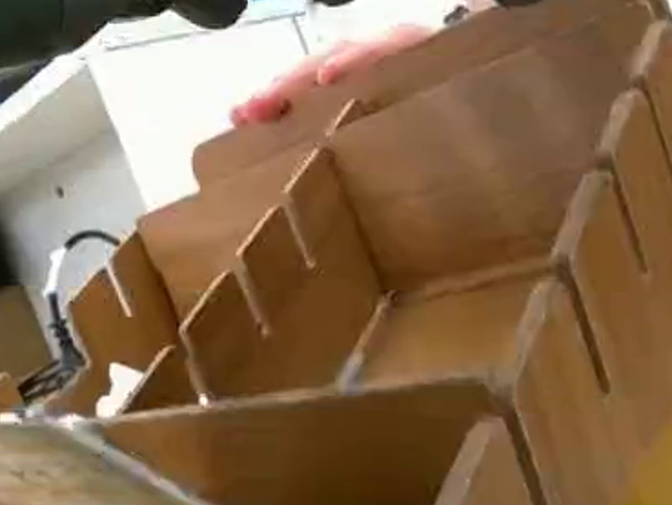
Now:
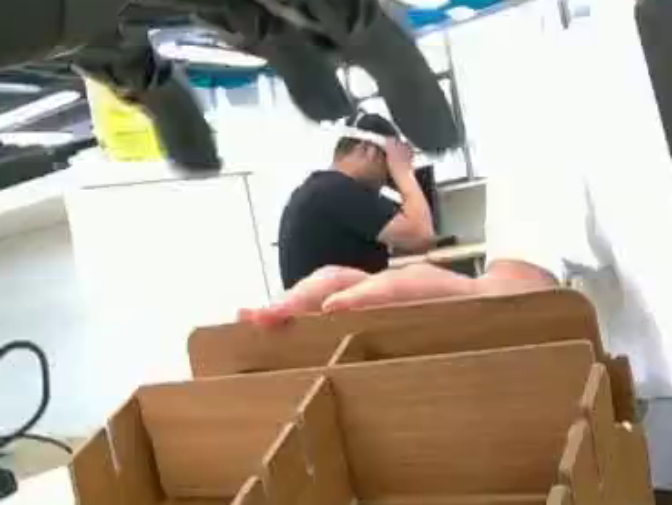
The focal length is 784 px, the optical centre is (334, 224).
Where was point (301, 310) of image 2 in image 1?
[297, 90]
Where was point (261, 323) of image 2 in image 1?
[255, 117]
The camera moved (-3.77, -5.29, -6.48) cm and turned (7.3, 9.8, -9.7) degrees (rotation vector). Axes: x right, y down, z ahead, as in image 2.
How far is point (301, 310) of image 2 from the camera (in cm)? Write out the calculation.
Match in image 1: (297, 90)
Lens distortion: small
Corrected for the turn = (297, 90) rotated by (-7.3, -9.8, 9.7) degrees = (177, 173)
Disparity in y = 173 - 310 = -137 px
Pixels from centre = 173 - 224 = -51 px
Depth = (focal length * move down - pixels from centre * move ahead) / disparity = (784 * (-5.29) - (-51) * (-6.48)) / (-137) = (-4147.36 - 330.48) / (-137) = -4477.84 / (-137) = 32.7 cm
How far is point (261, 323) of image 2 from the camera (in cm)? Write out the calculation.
Match in image 1: (255, 117)
Lens distortion: small
Corrected for the turn = (255, 117) rotated by (-7.3, -9.8, 9.7) degrees = (129, 192)
Disparity in x = 129 - 261 = -132 px
Pixels from centre = 129 - 334 = -205 px
Depth = (focal length * move right - pixels from centre * move ahead) / disparity = (784 * (-3.77) - (-205) * (-6.48)) / (-132) = (-2955.68 - 1328.4) / (-132) = -4284.08 / (-132) = 32.5 cm
